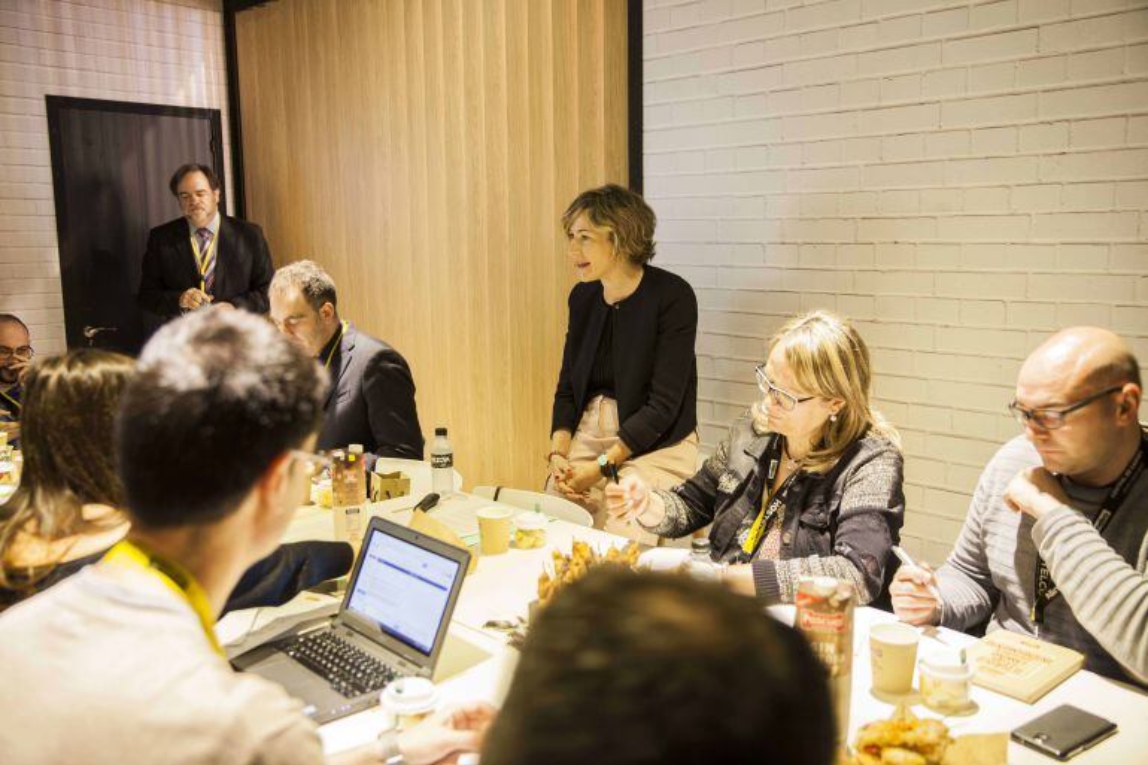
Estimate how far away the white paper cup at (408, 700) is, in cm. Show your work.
Opposite edges: (379, 702), (438, 702)
Real span ~ 10.2 cm
Apparent span = 438 - 379 = 59 px
Focal length ~ 980 px
Depth = focal length * real span / apparent span = 980 * 10.2 / 59 = 169.4 cm
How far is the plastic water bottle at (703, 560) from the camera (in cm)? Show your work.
Opposite edges: (705, 537), (705, 578)
Real span ~ 9.4 cm
Apparent span = 578 - 537 = 41 px
Depth = focal length * real span / apparent span = 980 * 9.4 / 41 = 224.7 cm
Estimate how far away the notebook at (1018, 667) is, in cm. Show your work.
Opposite edges: (969, 647), (1069, 678)
Real span ~ 19.7 cm
Apparent span = sqrt((1069 - 969)**2 + (678 - 647)**2) = 105 px
Depth = focal length * real span / apparent span = 980 * 19.7 / 105 = 183.9 cm
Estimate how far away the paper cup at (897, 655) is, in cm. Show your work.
Opposite edges: (893, 622), (893, 698)
Real span ~ 13.8 cm
Apparent span = 698 - 622 = 76 px
Depth = focal length * real span / apparent span = 980 * 13.8 / 76 = 177.9 cm
